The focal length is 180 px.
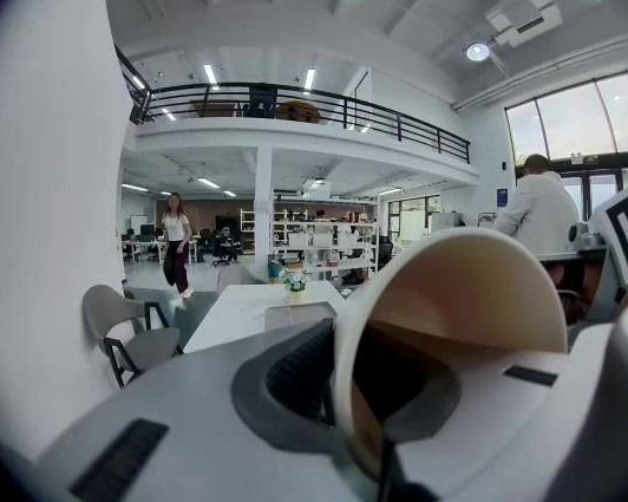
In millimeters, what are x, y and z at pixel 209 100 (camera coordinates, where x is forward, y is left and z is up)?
(2358, 1985, 2606)

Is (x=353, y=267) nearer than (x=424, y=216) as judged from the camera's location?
Yes

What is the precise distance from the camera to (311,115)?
2.871 m

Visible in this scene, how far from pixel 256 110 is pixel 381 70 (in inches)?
122.65

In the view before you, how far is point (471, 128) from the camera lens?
318.1 cm

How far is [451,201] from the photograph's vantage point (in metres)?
4.358

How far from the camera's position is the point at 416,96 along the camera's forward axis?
307.1cm

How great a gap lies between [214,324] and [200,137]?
300.1 centimetres

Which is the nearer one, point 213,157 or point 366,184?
point 213,157

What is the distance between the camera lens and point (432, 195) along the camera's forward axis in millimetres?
5117

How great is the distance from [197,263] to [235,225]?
2198 millimetres

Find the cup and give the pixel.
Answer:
[478,294]

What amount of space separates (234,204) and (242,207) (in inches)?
13.92

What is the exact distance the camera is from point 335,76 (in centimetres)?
392.5

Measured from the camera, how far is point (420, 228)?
5.720 meters

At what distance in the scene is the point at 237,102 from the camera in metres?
2.483

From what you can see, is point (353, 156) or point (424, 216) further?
point (424, 216)

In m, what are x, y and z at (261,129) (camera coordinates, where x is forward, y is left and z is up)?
(2.424, 0.887, 1.901)
